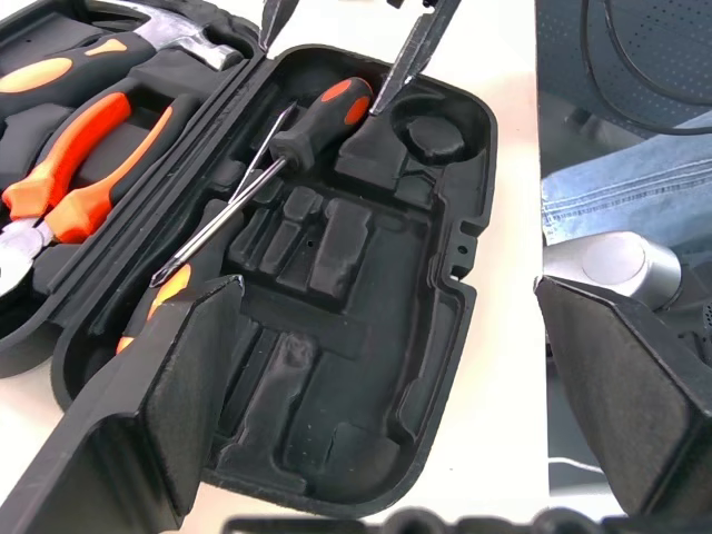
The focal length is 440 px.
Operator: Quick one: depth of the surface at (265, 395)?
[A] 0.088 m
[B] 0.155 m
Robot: [B]
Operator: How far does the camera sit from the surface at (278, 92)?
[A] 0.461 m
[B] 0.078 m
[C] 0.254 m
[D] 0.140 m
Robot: [C]
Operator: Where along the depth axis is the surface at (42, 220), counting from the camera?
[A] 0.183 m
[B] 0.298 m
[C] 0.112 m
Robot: [A]
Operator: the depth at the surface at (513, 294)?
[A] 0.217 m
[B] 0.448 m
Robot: [A]
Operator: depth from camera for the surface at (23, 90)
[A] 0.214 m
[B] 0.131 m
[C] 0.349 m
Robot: [A]
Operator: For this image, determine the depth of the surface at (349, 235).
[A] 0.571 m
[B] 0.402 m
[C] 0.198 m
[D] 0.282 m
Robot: [C]
